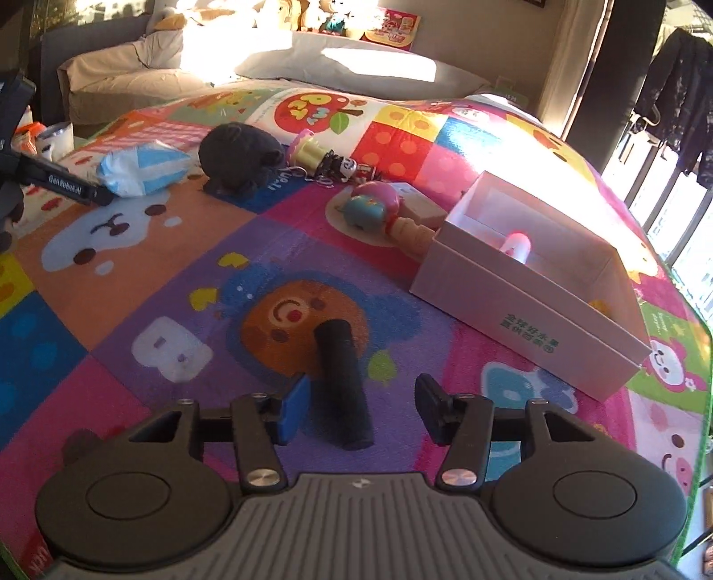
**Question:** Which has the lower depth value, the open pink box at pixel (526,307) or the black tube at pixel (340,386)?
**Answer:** black tube

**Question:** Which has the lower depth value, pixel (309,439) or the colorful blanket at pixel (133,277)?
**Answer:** pixel (309,439)

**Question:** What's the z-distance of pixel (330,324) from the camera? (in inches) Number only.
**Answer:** 8.1

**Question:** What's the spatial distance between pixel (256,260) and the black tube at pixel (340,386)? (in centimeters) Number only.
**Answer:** 12.9

